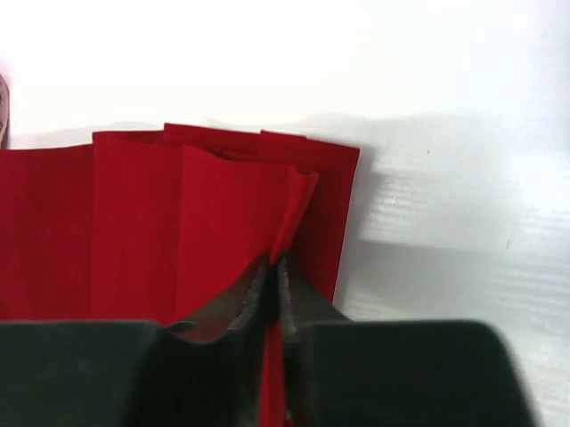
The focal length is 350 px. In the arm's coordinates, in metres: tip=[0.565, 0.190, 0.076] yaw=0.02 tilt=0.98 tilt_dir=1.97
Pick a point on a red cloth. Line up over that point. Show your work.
Red cloth: pixel (176, 215)
Where the gripper would land: (310, 253)
Gap right in the picture ≈ -0.075 m
Gap up in the picture ≈ 0.020 m
Picture right, in the arm's axes = (cos(yaw), sin(yaw)) = (cos(0.02), sin(0.02)) = (1.000, 0.020)
Picture up, in the arm's axes = (-sin(yaw), cos(yaw)) = (-0.020, 1.000)
Move = gap right * picture right + gap up * picture up = -0.075 * (1.000, 0.020) + 0.020 * (-0.020, 1.000) = (-0.075, 0.018) m
New position = tip + move = (0.565, 0.190) + (-0.075, 0.018) = (0.490, 0.208) m
Length of the move = sqrt((-0.075)^2 + 0.018^2) = 0.077 m
Lined up before the move (within 0.02 m)? 0.077 >= 0.02, so no
